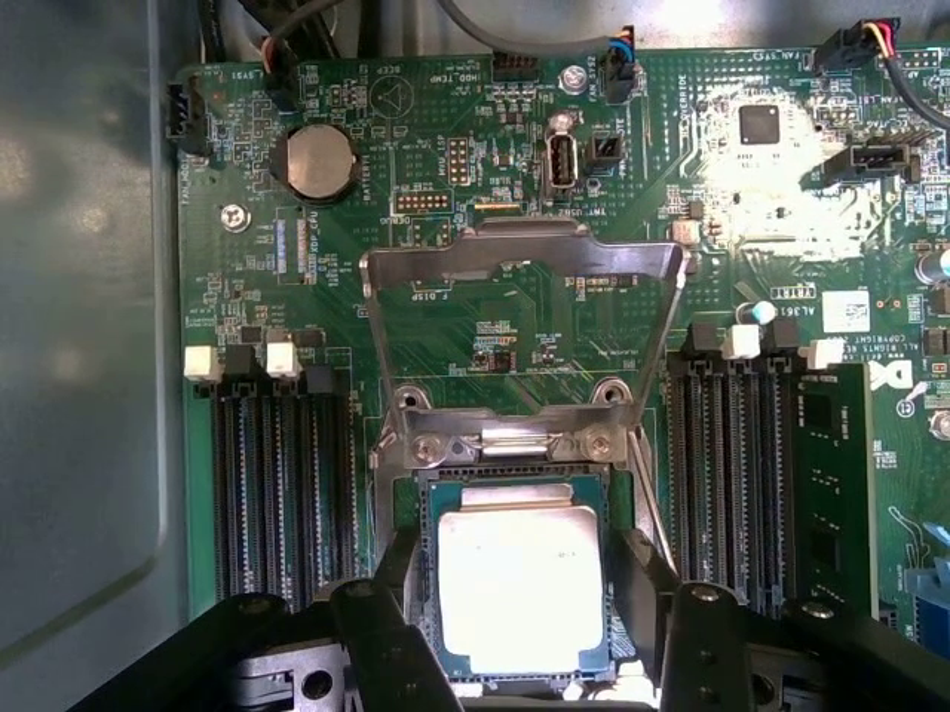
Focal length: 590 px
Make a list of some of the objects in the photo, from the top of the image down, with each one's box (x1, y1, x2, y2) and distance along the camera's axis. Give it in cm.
green motherboard: [178, 49, 950, 638]; 16.3 cm
silver screw: [560, 65, 589, 95]; 16.1 cm
black square chip: [739, 105, 781, 145]; 16.3 cm
silver screw: [548, 111, 574, 134]; 15.0 cm
silver screw: [220, 203, 251, 233]; 16.2 cm
metal CPU socket bracket: [359, 218, 686, 555]; 15.8 cm
cylindrical capacitor: [916, 249, 950, 285]; 16.0 cm
cylindrical capacitor: [736, 301, 778, 326]; 15.6 cm
black RAM slot: [705, 374, 730, 581]; 15.8 cm
black RAM slot: [742, 374, 764, 611]; 15.7 cm
black RAM slot: [724, 374, 750, 601]; 15.8 cm
black RAM slot: [687, 377, 711, 581]; 15.9 cm
black RAM slot: [668, 378, 695, 580]; 15.9 cm
black RAM slot: [260, 396, 285, 596]; 15.8 cm
black RAM slot: [239, 398, 270, 592]; 15.9 cm
silver screw: [929, 411, 950, 441]; 16.2 cm
silver screw: [413, 435, 445, 466]; 15.7 cm

